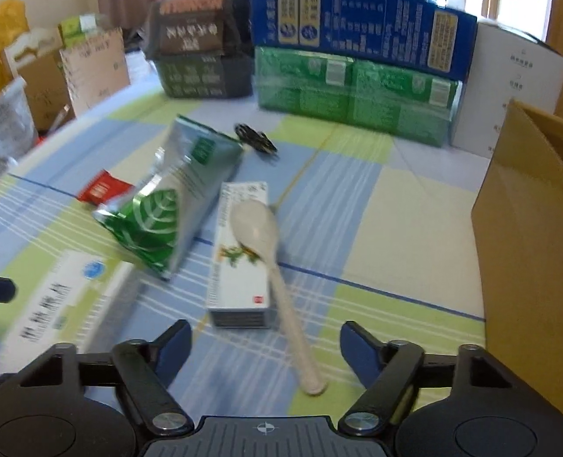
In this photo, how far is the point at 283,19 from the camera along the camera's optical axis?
14.08 inches

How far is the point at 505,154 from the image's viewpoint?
217 millimetres

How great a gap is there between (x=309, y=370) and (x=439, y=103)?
0.339 metres

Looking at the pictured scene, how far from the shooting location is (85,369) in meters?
0.072

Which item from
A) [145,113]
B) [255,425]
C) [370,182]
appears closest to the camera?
[255,425]

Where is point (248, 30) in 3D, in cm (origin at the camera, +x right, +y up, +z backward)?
(-4.4, 28.7, -41.0)

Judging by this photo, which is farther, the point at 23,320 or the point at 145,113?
the point at 145,113

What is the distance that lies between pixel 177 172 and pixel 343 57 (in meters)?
0.254

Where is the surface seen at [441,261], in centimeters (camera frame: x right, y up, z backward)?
(13.4, -2.6, -25.2)

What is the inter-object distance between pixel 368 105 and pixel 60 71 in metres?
1.037

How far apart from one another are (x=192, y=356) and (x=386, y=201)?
223mm

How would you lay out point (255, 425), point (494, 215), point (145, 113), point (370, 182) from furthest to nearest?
1. point (145, 113)
2. point (370, 182)
3. point (494, 215)
4. point (255, 425)

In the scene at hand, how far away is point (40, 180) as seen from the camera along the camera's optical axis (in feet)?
1.129

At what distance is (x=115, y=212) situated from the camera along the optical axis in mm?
235

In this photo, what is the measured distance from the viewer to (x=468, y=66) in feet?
1.012

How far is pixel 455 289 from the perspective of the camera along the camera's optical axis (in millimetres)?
231

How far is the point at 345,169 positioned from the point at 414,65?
0.161 m

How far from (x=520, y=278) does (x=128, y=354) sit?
0.211 meters

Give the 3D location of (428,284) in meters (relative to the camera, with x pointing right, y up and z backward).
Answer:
(0.114, -0.042, -0.235)

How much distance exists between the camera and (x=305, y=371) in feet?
0.600

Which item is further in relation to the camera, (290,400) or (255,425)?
(290,400)

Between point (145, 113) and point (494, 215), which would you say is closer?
point (494, 215)

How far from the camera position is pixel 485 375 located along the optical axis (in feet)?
0.235
